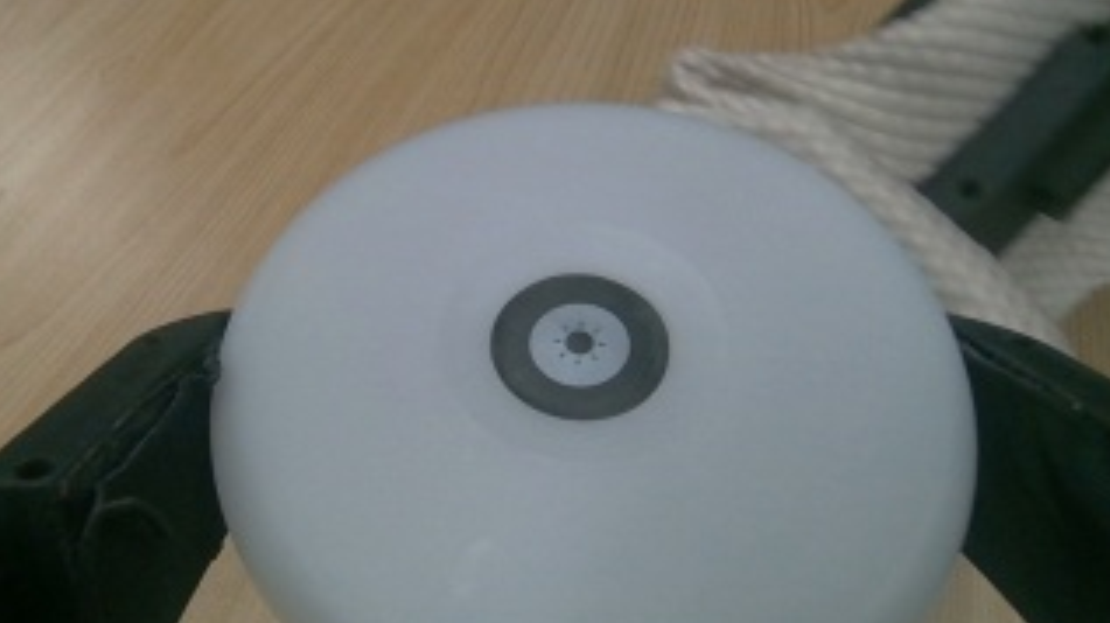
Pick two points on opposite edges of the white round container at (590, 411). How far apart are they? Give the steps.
Real span ≈ 7.4 cm
Edge pixels: (215, 414), (971, 414)
Span in pixels = 971 - 215 = 756 px
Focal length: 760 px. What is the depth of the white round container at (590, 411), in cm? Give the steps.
Distance = focal length × real span / span in pixels = 760 × 7.4 / 756 = 7.4 cm
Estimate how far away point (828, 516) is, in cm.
6.5
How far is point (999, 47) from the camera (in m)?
0.112
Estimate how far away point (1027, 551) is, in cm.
7.0
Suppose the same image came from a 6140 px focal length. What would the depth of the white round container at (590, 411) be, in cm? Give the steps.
Distance = focal length × real span / span in pixels = 6140 × 7.4 / 756 = 60.1 cm
